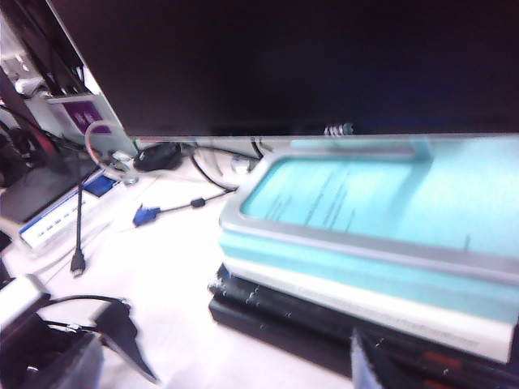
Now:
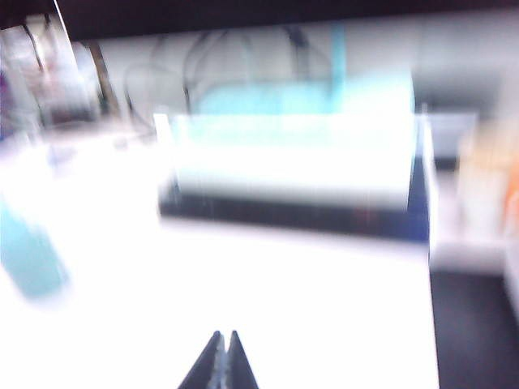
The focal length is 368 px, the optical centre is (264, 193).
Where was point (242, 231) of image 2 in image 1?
[299, 360]
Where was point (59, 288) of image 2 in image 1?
out of view
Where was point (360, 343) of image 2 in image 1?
out of view
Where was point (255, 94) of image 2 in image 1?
[322, 176]
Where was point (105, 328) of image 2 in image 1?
out of view
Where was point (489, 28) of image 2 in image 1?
out of view
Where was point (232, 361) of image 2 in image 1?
on the gripper
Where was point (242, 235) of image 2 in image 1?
[298, 367]
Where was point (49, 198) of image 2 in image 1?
[132, 271]
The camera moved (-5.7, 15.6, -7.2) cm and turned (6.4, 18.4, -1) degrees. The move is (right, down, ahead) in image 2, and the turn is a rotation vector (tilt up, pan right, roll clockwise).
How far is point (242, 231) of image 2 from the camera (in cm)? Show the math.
Match in image 1: (299, 360)
Lens distortion: small
Corrected for the turn = (299, 360) rotated by (-6.4, -18.4, 1) degrees = (174, 417)
Disparity in y = 417 − 231 = 186 px
Pixels from centre = 417 − 193 = 224 px
Depth = (focal length × move down − pixels from centre × move ahead) / disparity = (368 × 15.6 − 224 × (-7.2)) / 186 = (5740.8 − (-1612.8)) / 186 = 7353.6 / 186 = 39.5 cm
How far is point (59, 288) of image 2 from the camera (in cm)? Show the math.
Match in image 1: out of view, so can't triangulate
Depth by eye ≈ 35.0 cm
